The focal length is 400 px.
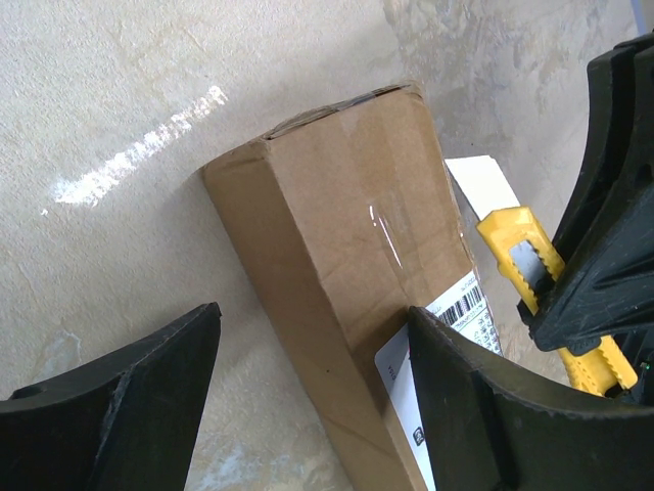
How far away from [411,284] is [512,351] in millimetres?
201

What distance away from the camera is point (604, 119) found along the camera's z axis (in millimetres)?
162

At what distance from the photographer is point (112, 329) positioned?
0.515 ft

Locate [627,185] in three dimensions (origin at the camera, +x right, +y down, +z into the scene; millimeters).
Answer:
(108, -23, 144)

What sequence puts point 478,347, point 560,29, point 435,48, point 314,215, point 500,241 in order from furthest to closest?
point 560,29 → point 435,48 → point 500,241 → point 314,215 → point 478,347

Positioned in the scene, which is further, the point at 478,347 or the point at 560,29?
the point at 560,29

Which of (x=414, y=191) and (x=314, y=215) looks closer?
(x=314, y=215)

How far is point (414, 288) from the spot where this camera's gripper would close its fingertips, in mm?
40

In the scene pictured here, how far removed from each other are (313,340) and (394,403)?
0.038m

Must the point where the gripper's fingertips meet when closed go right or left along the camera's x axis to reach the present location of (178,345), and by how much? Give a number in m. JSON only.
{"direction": "left", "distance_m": 0.034}

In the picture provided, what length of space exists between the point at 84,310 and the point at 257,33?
14.2cm

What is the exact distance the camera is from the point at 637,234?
147 mm

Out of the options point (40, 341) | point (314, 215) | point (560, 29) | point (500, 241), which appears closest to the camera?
point (314, 215)

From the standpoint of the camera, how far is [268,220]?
13.5 centimetres

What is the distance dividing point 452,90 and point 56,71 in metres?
0.214

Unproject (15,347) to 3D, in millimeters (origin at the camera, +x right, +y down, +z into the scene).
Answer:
(-114, 35, 141)

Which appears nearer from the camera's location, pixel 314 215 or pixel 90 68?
pixel 314 215

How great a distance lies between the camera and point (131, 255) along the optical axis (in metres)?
0.159

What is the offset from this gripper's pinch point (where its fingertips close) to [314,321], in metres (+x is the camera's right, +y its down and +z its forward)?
(0.001, 0.002, -0.002)

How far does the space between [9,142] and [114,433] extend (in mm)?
118

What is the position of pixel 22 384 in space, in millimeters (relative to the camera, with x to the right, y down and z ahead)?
(-112, 49, 142)

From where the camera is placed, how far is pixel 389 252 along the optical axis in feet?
0.465

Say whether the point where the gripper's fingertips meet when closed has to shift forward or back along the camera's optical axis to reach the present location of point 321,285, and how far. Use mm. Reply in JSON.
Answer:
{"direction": "back", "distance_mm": 22}

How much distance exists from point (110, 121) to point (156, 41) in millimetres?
39

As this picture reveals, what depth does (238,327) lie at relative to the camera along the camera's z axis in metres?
0.185

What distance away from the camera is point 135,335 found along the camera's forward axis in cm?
16.1

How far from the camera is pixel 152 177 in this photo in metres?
0.163
